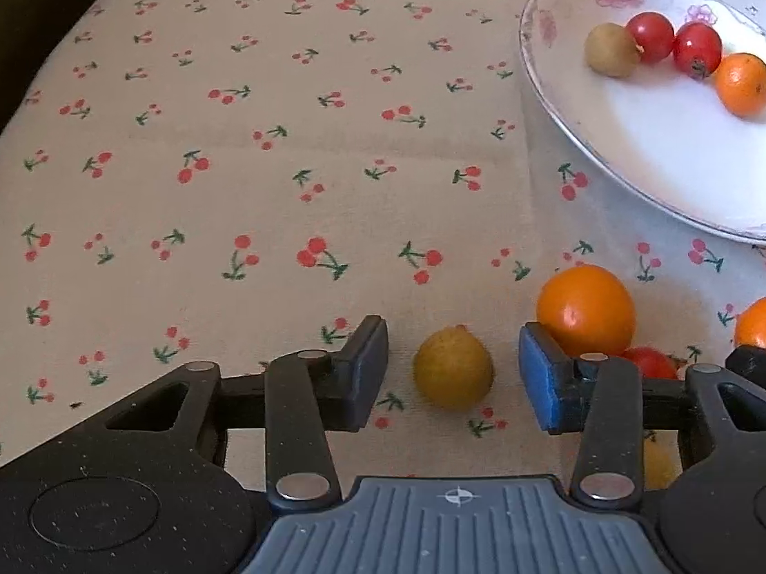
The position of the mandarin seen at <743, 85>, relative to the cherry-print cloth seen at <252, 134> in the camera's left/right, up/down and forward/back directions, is 23.8 centimetres to the right, 3.4 centimetres up and 2.8 centimetres forward.
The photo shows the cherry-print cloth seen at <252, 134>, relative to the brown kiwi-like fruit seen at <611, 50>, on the left.
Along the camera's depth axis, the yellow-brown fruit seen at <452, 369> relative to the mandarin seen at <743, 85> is closer.
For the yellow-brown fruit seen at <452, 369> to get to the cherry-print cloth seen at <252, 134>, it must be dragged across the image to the left.
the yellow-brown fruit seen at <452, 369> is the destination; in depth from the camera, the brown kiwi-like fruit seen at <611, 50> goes closer
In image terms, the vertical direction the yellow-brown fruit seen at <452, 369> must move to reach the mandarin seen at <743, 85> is up.
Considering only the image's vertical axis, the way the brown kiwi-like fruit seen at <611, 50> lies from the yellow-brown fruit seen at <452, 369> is up.
